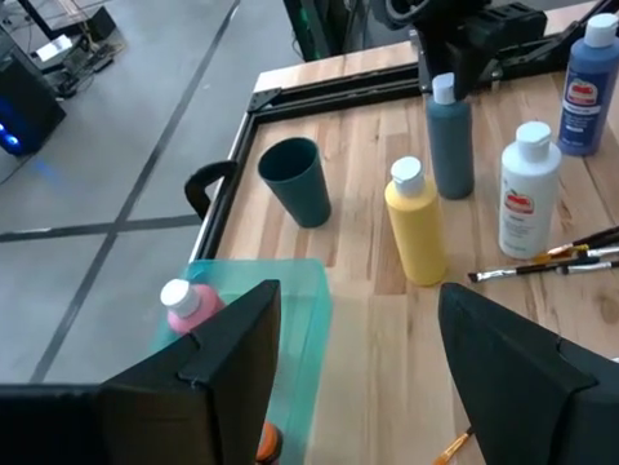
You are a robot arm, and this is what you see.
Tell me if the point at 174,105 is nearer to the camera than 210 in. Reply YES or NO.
YES.
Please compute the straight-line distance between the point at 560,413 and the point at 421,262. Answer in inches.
Straight line: 15.3 in.
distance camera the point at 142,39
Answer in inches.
151.6 in.
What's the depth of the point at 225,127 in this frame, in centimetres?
The depth is 247.0 cm.
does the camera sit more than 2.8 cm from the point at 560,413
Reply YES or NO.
YES.
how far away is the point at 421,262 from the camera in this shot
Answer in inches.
Estimated at 17.3 in.
